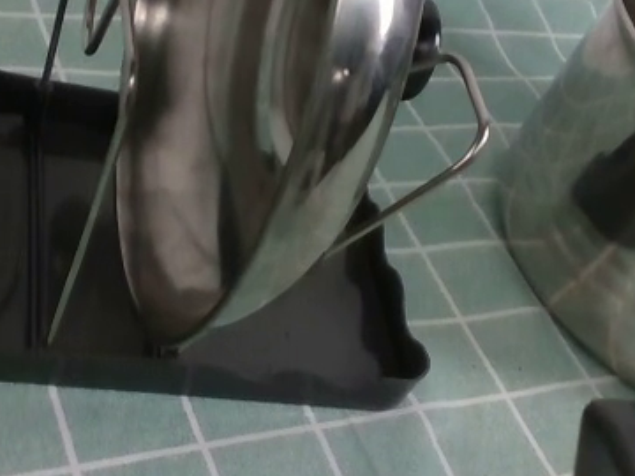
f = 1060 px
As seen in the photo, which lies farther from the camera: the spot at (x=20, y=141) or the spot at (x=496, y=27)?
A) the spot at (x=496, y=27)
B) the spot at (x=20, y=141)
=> A
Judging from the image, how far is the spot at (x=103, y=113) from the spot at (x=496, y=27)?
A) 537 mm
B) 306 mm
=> B
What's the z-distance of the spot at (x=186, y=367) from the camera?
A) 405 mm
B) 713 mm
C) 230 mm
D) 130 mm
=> A
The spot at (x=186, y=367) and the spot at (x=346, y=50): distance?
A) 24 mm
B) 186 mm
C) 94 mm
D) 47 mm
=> B
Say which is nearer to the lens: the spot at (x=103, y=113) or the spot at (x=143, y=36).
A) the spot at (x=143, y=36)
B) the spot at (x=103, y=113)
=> A
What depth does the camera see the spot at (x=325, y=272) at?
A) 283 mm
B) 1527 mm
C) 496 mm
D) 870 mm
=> C
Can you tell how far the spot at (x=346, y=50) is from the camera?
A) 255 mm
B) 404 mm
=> A
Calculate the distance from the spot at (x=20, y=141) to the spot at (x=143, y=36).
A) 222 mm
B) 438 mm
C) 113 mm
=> C
